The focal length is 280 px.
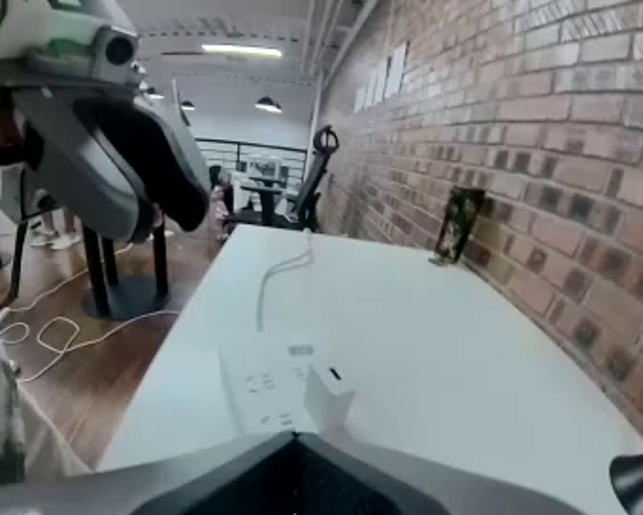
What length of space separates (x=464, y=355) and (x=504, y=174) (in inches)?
19.37

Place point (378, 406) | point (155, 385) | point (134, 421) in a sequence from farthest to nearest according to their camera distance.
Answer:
point (378, 406)
point (155, 385)
point (134, 421)

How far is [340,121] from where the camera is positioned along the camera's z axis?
10.540ft

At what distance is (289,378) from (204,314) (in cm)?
15.4

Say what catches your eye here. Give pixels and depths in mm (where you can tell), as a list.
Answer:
- charger (330, 383)
- power strip (261, 380): 217 mm

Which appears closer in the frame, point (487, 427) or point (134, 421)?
point (134, 421)

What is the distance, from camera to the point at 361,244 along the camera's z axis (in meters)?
0.704

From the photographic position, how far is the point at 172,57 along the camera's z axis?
414.8 cm

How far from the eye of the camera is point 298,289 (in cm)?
42.5

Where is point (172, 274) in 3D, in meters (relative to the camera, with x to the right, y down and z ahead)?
(-1.073, 0.104, 1.892)

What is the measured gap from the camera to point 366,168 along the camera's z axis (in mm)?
1875

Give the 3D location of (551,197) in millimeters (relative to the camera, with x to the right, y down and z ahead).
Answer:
(441, -126, 476)

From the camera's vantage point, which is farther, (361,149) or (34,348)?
(361,149)

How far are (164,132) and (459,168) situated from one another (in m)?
0.852

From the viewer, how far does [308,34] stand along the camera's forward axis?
12.176ft

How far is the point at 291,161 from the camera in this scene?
14.752 ft

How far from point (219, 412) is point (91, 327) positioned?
5.044 ft

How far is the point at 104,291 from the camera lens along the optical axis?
50.90 inches
